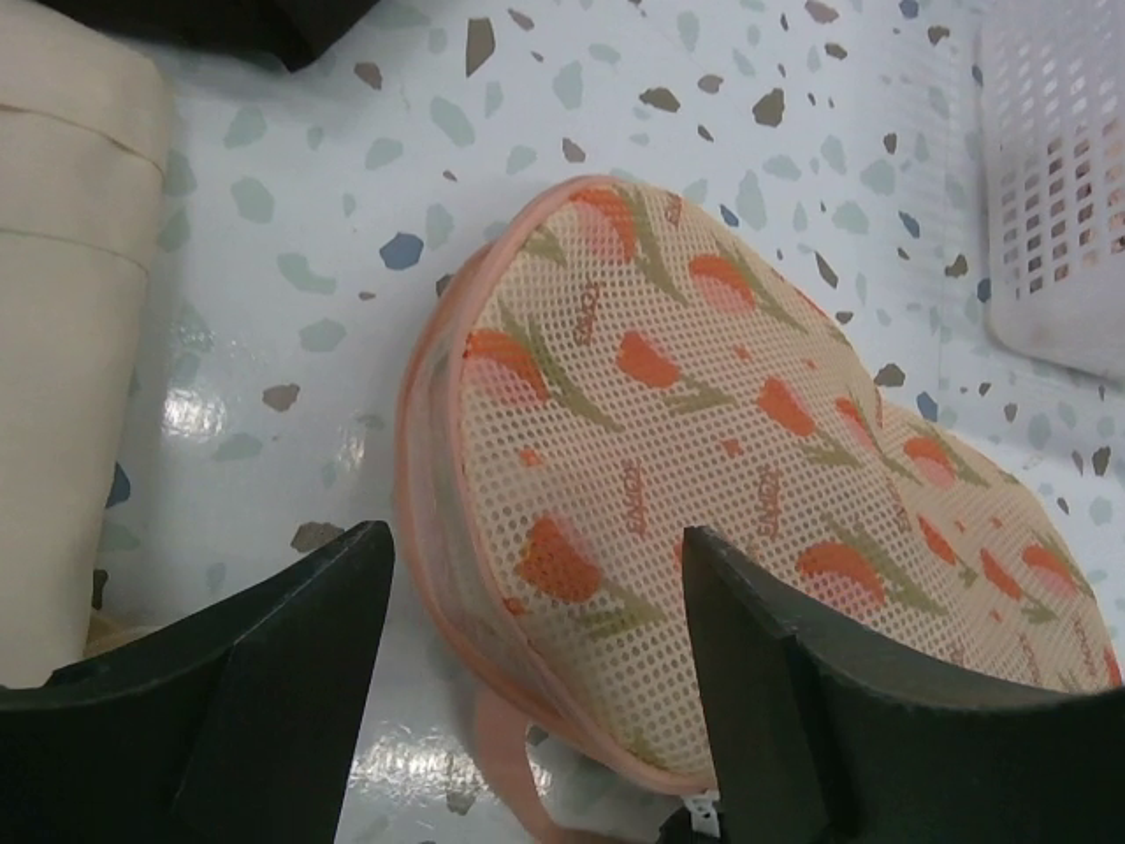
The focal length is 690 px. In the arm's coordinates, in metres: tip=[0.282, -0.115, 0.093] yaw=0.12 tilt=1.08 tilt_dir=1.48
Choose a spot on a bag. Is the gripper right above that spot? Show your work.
Bag: pixel (623, 382)
Spot straight below the gripper: (518, 542)
Error right in the picture ≈ 0.036 m
Error up in the picture ≈ 0.046 m
Picture right, in the arm's axes = (cos(yaw), sin(yaw)) = (cos(0.12), sin(0.12)) = (0.993, 0.120)
Picture up, in the arm's axes = (-sin(yaw), cos(yaw)) = (-0.120, 0.993)
Move = error right · picture right + error up · picture up = 0.036 · (0.993, 0.120) + 0.046 · (-0.120, 0.993) = (0.030, 0.050) m
Goal = tip + move = (0.282, -0.115) + (0.030, 0.050) = (0.312, -0.065) m
Length of the move = √(0.030² + 0.050²) = 0.058 m
Lined up (within 0.02 m)? 0.058 ≥ 0.02, so no
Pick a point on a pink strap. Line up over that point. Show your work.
Pink strap: pixel (501, 725)
Spot straight below the gripper: (518, 542)
Error right in the picture ≈ 0.018 m (as if seen from straight overhead; perspective puts the point's pixel left of the landing spot)
Error up in the picture ≈ -0.057 m
Picture right, in the arm's axes = (cos(yaw), sin(yaw)) = (cos(0.12), sin(0.12)) = (0.993, 0.120)
Picture up, in the arm's axes = (-sin(yaw), cos(yaw)) = (-0.120, 0.993)
Move = error right · picture right + error up · picture up = 0.018 · (0.993, 0.120) + (-0.057) · (-0.120, 0.993) = (0.025, -0.054) m
Goal = tip + move = (0.282, -0.115) + (0.025, -0.054) = (0.307, -0.169) m
Length of the move = √(0.025² + (-0.054)²) = 0.060 m
Already lined up (within 0.02 m)? 0.060 ≥ 0.02, so no
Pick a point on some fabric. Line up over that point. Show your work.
Fabric: pixel (83, 104)
Spot straight below the gripper: (518, 542)
Error right in the picture ≈ -0.108 m
Error up in the picture ≈ 0.110 m
Picture right, in the arm's axes = (cos(yaw), sin(yaw)) = (cos(0.12), sin(0.12)) = (0.993, 0.120)
Picture up, in the arm's axes = (-sin(yaw), cos(yaw)) = (-0.120, 0.993)
Move = error right · picture right + error up · picture up = -0.108 · (0.993, 0.120) + 0.110 · (-0.120, 0.993) = (-0.120, 0.096) m
Goal = tip + move = (0.282, -0.115) + (-0.120, 0.096) = (0.162, -0.019) m
Length of the move = √((-0.120)² + 0.096²) = 0.154 m
Already lined up (within 0.02 m)? 0.154 ≥ 0.02, so no
